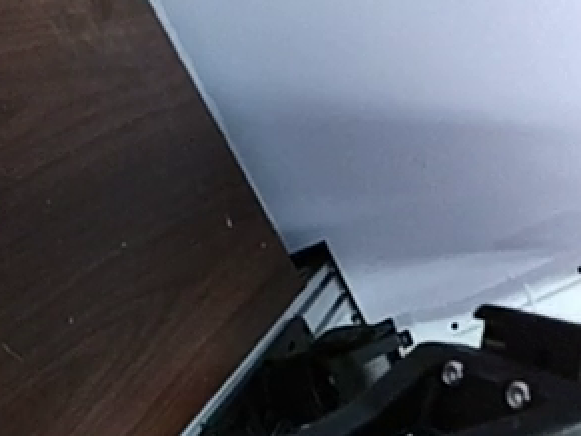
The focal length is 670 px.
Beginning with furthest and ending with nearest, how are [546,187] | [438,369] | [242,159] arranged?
[242,159], [546,187], [438,369]

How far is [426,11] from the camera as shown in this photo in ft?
2.09

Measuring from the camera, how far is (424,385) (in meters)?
0.17

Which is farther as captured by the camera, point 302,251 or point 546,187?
point 302,251

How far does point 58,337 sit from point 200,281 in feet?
0.55

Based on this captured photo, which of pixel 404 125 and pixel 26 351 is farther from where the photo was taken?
pixel 404 125

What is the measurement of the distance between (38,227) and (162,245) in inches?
4.91

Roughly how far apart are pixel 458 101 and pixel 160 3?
0.35 m

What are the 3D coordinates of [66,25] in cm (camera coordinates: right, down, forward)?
(-19.6, -17.2, 55.6)

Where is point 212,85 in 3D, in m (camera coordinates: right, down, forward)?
(-0.087, -0.150, 0.747)

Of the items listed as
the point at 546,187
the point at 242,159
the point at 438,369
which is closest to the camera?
the point at 438,369

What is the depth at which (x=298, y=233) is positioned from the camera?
772mm

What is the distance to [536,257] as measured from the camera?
26.66 inches

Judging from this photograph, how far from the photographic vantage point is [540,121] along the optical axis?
63.2 cm

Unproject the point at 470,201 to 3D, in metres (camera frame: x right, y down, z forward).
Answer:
(0.187, -0.019, 0.686)

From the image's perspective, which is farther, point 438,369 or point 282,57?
point 282,57

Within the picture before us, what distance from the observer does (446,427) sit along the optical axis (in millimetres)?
162

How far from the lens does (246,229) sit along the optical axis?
0.67 m

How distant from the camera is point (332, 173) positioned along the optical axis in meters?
0.73

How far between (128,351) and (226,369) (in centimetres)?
10.8

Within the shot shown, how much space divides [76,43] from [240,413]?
347 mm

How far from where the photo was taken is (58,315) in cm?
44.2

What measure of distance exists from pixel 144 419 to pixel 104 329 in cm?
7.2
